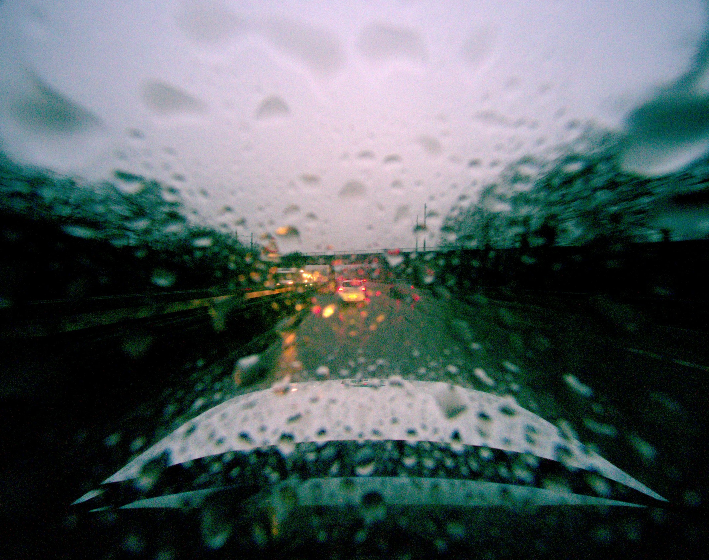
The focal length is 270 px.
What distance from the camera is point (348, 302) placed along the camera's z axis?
14.7 meters

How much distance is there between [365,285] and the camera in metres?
14.7

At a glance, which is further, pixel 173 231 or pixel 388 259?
pixel 388 259

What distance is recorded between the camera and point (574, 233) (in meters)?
12.1

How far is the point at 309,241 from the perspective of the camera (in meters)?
12.5

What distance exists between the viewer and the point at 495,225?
2691 centimetres

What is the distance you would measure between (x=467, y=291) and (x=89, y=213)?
110 ft

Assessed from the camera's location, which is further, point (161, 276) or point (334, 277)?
point (161, 276)

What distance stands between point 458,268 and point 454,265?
2.12m

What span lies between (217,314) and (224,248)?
5.96 m

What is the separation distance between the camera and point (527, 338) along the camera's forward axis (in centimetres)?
658

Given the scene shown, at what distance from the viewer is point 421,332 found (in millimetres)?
7561

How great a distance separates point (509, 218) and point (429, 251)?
72.5 feet

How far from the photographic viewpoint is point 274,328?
26.1ft

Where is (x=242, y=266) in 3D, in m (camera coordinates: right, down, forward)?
(-5.30, -0.53, 11.99)

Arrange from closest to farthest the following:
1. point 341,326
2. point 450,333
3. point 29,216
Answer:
point 450,333, point 341,326, point 29,216

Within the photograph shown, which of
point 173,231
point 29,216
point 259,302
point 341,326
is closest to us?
point 259,302

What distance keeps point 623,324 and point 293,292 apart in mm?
14355

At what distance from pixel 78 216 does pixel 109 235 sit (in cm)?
470

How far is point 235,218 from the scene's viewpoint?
1159 cm

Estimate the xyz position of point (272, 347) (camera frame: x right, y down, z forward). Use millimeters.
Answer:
(-1975, 1563, 6043)

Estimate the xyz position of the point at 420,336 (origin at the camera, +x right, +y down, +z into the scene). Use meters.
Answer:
(1.61, 1.51, 7.05)

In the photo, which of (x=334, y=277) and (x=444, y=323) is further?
(x=334, y=277)
